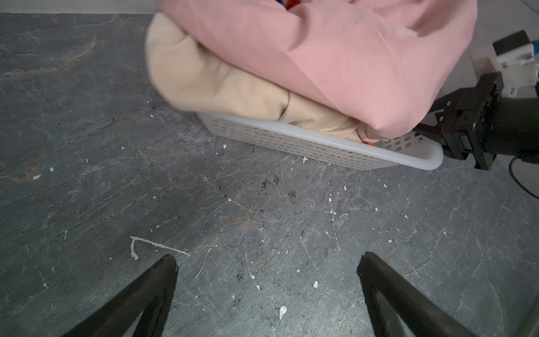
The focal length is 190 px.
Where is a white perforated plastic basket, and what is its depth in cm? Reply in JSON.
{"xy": [394, 155], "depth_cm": 21.9}
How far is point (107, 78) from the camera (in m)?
0.28
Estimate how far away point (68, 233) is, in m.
0.20
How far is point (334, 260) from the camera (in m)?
0.26
